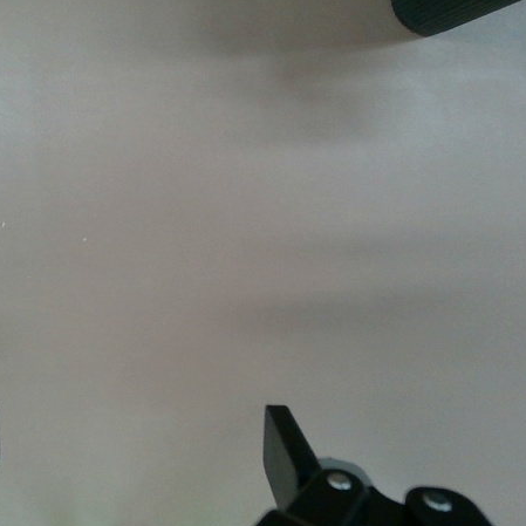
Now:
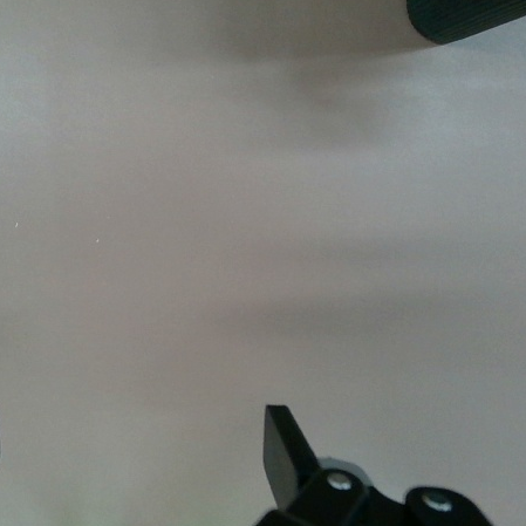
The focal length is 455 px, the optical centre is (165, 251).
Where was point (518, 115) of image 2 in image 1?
[505, 106]
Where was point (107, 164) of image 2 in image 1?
[92, 162]
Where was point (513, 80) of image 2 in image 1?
[500, 71]
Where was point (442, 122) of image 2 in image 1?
[428, 114]
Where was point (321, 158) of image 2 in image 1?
[308, 153]
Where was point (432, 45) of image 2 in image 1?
[417, 37]
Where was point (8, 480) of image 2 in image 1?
[1, 480]
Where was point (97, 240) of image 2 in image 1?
[85, 239]
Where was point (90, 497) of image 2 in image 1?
[83, 495]
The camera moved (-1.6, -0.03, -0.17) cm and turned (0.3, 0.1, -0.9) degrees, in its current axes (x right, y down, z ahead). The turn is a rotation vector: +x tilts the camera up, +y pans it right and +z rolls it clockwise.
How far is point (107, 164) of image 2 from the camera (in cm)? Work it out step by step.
In image 1: (92, 162)
Lens distortion: small
With the camera's turn undone = (92, 162) rotated by (-0.3, -0.1, 0.9) degrees = (93, 163)
Shift in x = 93 - 107 = -14 px
Pixels from centre = 93 - 165 = -72 px
Depth = (focal length * move right - pixels from centre * move ahead) / shift = (455 * (-1.6) - (-72) * (-0.17)) / (-14) = (-728 - 12.24) / (-14) = -740.24 / (-14) = 52.9 cm
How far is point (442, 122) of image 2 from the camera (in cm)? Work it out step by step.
In image 1: (428, 114)
Lens distortion: small
With the camera's turn undone = (428, 114) rotated by (-0.3, -0.1, 0.9) degrees = (429, 121)
Shift in x = 429 - 442 = -13 px
Pixels from centre = 429 - 165 = 264 px
Depth = (focal length * move right - pixels from centre * move ahead) / shift = (455 * (-1.6) - 264 * (-0.17)) / (-13) = (-728 - (-44.88)) / (-13) = -683.12 / (-13) = 52.5 cm
